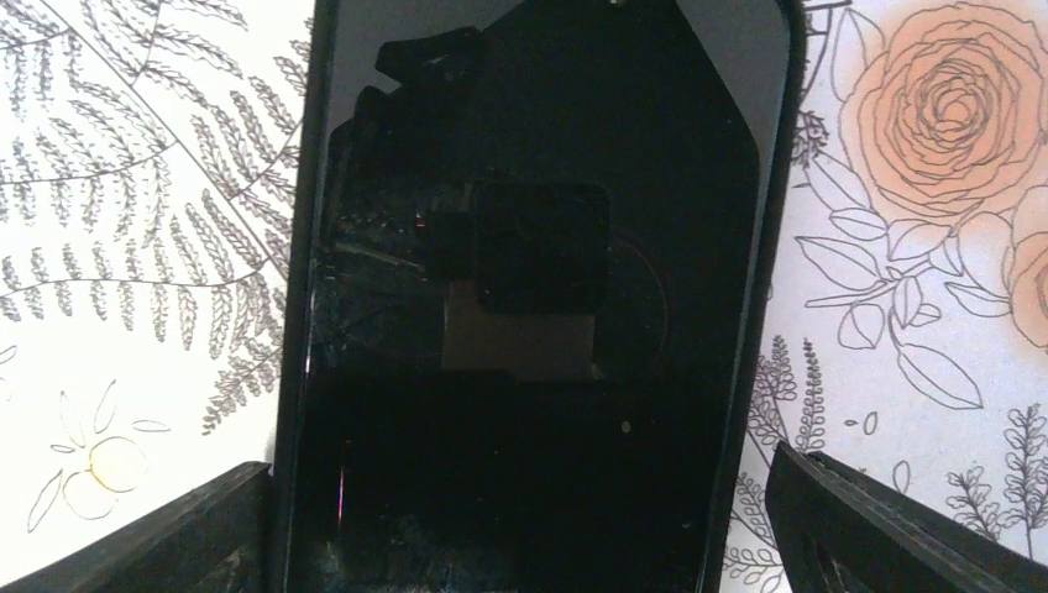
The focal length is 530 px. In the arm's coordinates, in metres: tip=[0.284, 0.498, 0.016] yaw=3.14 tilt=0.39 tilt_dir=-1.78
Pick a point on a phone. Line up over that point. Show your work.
Phone: at (548, 136)
Going straight down, the gripper lands at: (536, 489)
Gap right in the picture ~ 0.002 m
Gap up in the picture ~ 0.061 m
Picture right, in the arm's axes = (cos(yaw), sin(yaw)) = (cos(3.14), sin(3.14)) = (-1.000, 0.002)
Picture up, in the arm's axes = (-sin(yaw), cos(yaw)) = (-0.002, -1.000)
Move = gap right * picture right + gap up * picture up = 0.002 * (-1.000, 0.002) + 0.061 * (-0.002, -1.000) = (-0.002, -0.061) m
Target = tip + move = (0.284, 0.498) + (-0.002, -0.061) = (0.282, 0.437) m
Distance to move = sqrt((-0.002)**2 + (-0.061)**2) = 0.061 m
Already lined up (within 0.02 m)? 0.061 >= 0.02, so no
